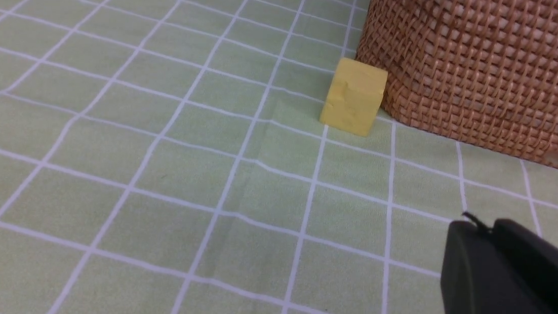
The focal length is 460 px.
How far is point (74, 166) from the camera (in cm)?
24.4
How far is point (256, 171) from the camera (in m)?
0.27
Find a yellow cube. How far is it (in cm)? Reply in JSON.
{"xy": [355, 96], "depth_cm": 29.2}
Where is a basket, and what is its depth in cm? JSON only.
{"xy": [490, 50], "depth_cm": 28.1}
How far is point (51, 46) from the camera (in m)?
0.31
